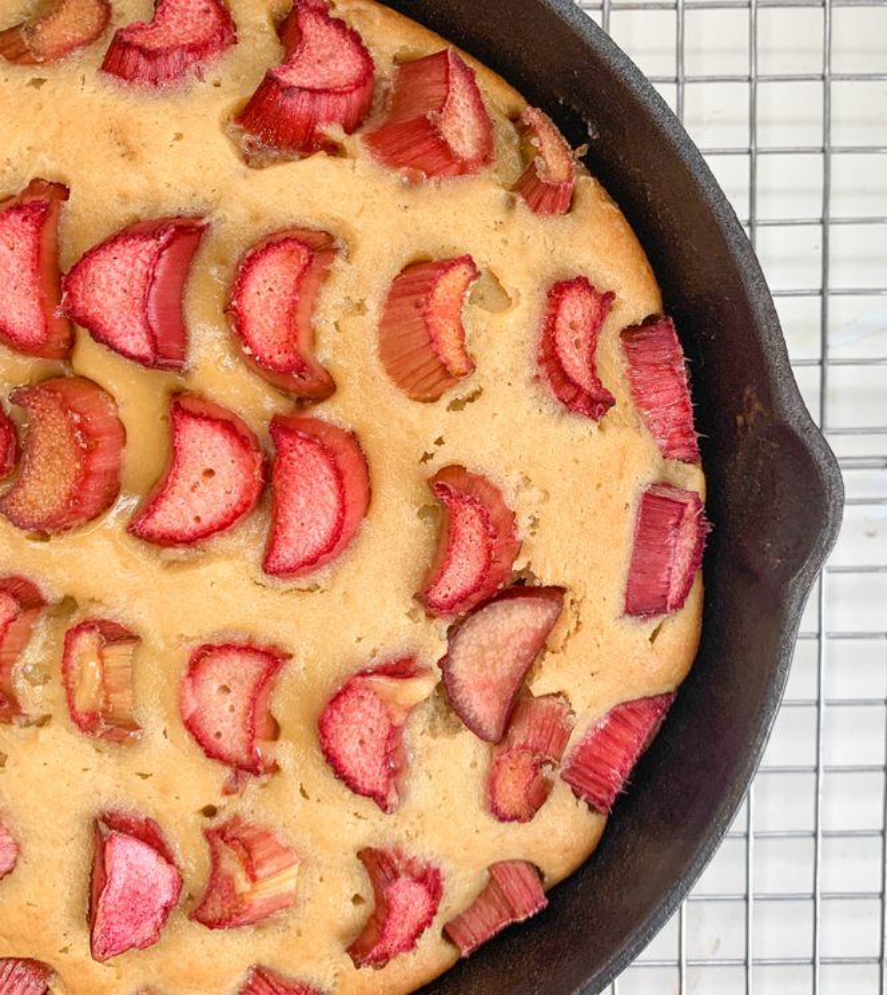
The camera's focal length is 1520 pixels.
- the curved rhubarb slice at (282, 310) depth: 30 centimeters
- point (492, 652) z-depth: 32 centimeters
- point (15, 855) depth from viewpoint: 31 centimeters
